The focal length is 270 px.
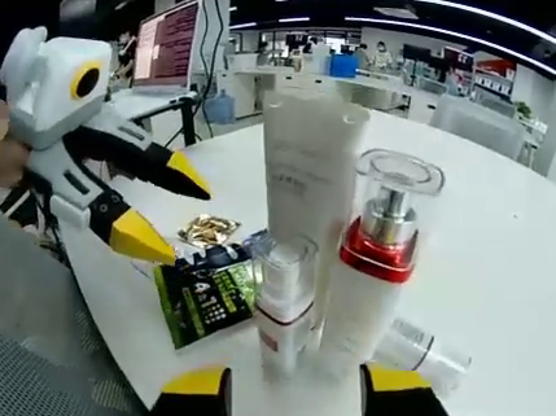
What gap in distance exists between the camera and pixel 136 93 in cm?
66.9

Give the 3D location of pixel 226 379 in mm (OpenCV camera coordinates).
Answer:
(-21, 63, 87)

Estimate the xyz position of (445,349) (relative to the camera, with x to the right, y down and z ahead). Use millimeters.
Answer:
(133, 109, 165)

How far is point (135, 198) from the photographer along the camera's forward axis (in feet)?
1.396

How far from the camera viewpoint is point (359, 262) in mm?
118

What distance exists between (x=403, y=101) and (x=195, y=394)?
13.424 feet

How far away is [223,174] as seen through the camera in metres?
0.489

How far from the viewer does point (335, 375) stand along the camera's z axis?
175mm

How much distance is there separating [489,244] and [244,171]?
431 mm

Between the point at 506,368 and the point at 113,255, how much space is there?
463 mm

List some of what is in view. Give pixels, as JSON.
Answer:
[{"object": "clear bottle", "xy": [425, 353]}]

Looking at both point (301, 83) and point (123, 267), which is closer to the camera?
point (123, 267)

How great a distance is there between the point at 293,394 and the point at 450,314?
0.177m

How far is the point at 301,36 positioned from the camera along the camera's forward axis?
446.6 cm

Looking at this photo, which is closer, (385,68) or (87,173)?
(87,173)

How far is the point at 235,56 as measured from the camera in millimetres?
3319

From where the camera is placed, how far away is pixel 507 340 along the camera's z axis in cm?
18.2

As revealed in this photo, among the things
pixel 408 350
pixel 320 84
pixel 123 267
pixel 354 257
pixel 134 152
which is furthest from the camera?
pixel 320 84
